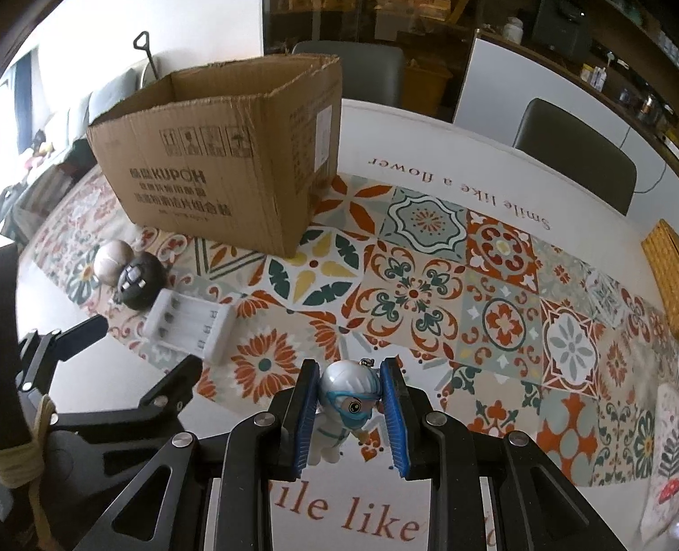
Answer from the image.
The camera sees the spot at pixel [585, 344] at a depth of 20 cm.
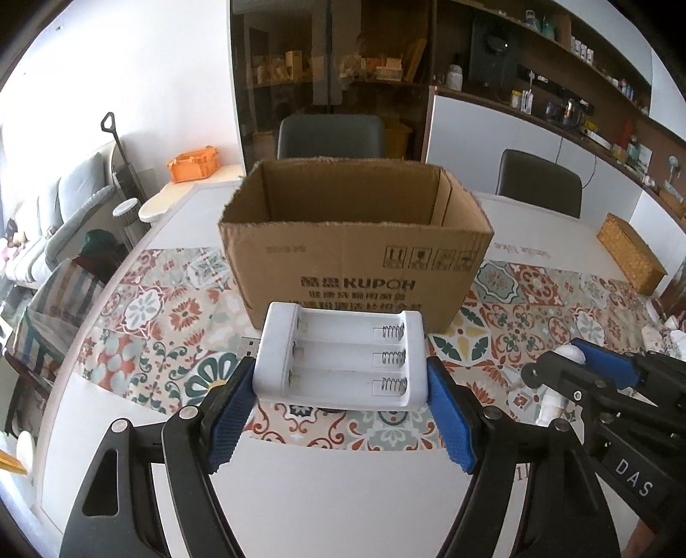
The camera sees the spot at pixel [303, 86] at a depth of 88 cm.
